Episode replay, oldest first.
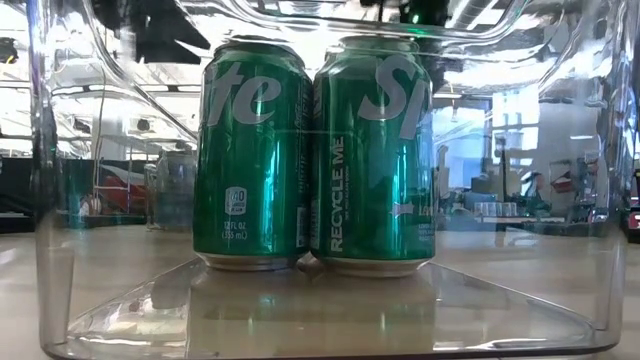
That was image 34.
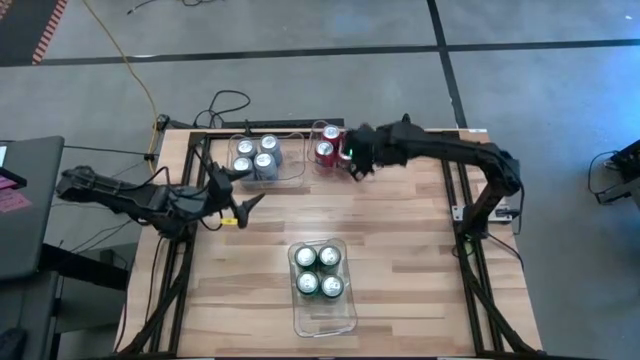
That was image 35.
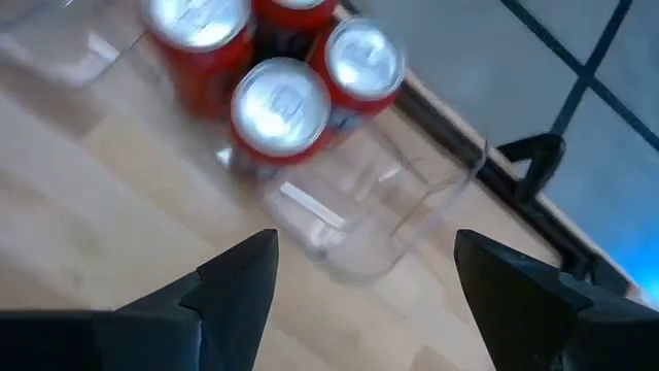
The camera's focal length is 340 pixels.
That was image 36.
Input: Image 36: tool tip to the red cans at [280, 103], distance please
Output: 4.6 inches
